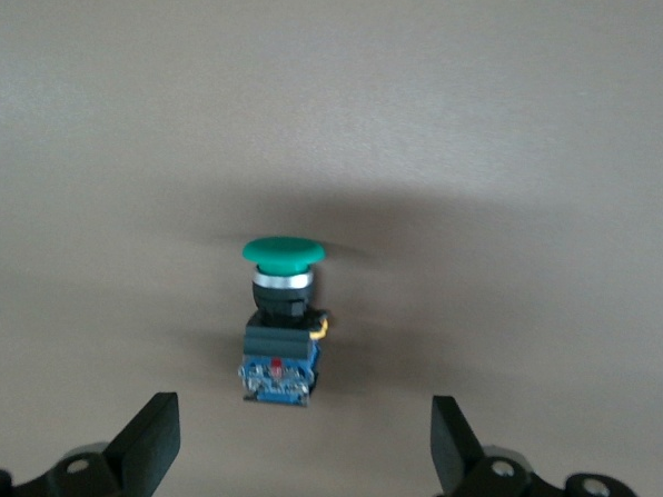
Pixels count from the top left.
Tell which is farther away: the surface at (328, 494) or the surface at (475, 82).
surface at (328, 494)

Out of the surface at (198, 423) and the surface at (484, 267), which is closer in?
surface at (484, 267)

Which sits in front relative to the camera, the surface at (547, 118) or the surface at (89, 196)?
surface at (547, 118)

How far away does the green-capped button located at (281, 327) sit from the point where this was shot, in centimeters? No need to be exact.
20

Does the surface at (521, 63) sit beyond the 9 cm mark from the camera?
Yes.

